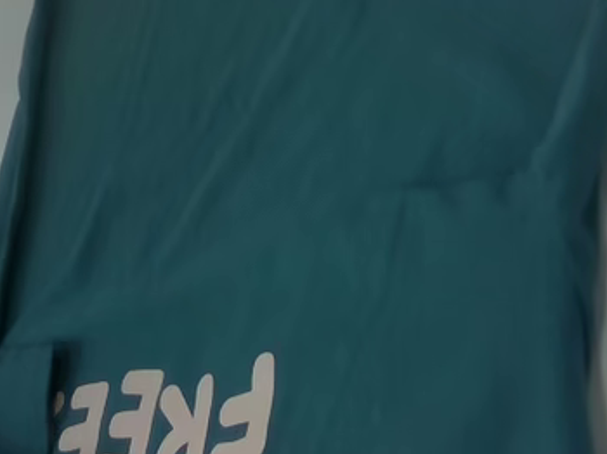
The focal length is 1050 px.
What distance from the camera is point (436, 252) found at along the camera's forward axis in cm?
37.9

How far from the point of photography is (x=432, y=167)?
40.1 cm

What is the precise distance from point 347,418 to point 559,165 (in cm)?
11.3

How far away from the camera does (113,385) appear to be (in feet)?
1.589

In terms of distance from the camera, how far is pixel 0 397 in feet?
1.740

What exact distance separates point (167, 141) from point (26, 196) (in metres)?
0.139

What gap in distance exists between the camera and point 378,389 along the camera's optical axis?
1.206 ft

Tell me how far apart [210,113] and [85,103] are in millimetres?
148

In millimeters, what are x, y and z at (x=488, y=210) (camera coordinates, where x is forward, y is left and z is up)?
(370, -64, 6)

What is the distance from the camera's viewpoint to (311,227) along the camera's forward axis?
0.437m

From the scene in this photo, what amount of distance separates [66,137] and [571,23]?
36.4 centimetres

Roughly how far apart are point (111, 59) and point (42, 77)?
85 mm

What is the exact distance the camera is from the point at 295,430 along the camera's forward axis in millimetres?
387

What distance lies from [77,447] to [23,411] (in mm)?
48

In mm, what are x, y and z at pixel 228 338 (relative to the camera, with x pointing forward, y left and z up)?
(443, 32, -47)

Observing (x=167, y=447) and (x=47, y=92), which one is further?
(x=47, y=92)

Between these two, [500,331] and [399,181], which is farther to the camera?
[399,181]

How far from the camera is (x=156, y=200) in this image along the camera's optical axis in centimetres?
54.1

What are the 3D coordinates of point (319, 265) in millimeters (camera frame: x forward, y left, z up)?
(422, -7, -16)

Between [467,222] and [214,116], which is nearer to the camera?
[467,222]

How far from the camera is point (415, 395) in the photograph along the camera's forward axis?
354 millimetres

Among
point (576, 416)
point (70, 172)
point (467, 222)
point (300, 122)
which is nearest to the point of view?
point (576, 416)

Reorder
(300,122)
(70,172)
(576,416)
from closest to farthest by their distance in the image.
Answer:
1. (576,416)
2. (300,122)
3. (70,172)
